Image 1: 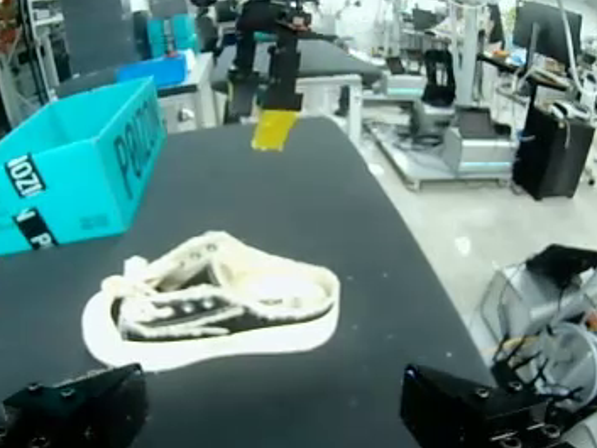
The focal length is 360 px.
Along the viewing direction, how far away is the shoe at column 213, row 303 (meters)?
0.28 metres

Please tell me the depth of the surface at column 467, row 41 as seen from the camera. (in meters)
1.77 metres

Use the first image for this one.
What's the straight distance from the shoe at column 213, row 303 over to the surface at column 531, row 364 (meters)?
1.05 metres

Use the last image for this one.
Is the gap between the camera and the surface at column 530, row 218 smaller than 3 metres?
yep

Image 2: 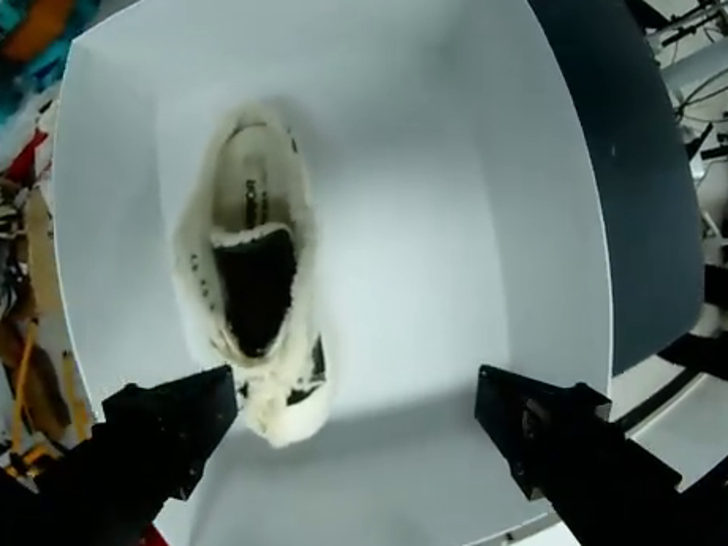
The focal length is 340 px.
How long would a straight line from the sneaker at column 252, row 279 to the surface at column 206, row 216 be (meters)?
0.05 metres

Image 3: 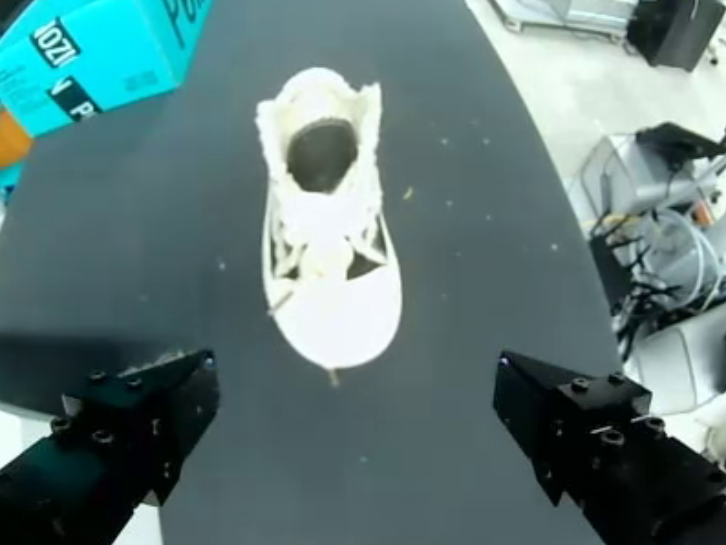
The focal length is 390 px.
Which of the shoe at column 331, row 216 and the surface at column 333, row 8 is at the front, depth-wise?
the shoe at column 331, row 216

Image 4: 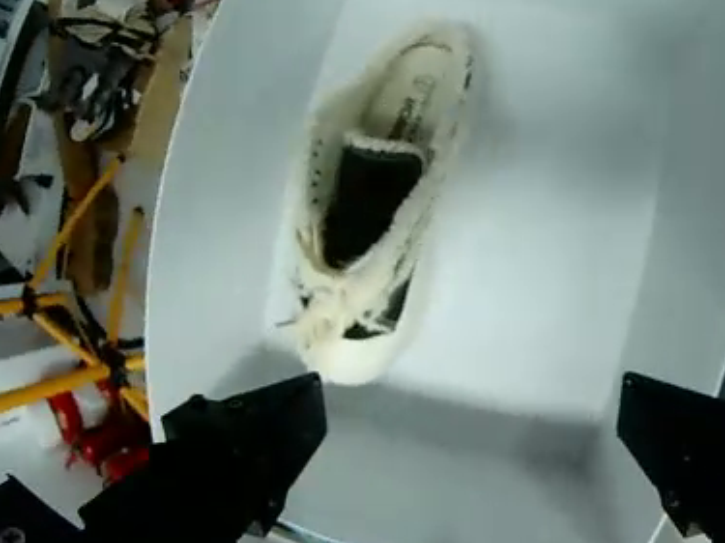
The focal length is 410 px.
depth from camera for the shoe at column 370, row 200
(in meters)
0.24 metres

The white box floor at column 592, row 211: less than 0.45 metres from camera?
yep

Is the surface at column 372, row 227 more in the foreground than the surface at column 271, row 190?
yep

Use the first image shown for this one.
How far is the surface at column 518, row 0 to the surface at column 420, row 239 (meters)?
1.76 metres

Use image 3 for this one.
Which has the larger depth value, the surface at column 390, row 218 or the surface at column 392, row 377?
the surface at column 390, row 218

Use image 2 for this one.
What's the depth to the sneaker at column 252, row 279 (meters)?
0.20 metres

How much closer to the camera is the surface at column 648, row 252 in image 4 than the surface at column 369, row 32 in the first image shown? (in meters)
4.29 metres

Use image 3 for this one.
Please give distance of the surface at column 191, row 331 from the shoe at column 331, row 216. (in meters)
0.16 metres

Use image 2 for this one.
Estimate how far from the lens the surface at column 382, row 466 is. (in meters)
0.25 metres

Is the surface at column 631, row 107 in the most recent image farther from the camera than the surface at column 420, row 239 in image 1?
nope

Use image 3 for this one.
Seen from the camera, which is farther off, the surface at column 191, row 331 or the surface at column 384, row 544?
the surface at column 191, row 331

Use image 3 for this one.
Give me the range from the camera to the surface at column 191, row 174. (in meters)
0.35 metres

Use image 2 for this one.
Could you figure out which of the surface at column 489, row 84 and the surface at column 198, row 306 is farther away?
the surface at column 489, row 84

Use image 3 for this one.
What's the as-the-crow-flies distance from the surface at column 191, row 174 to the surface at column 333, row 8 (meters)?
0.33 metres

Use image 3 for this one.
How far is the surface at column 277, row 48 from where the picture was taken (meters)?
0.42 metres

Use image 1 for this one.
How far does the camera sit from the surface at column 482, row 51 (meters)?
1.99 metres

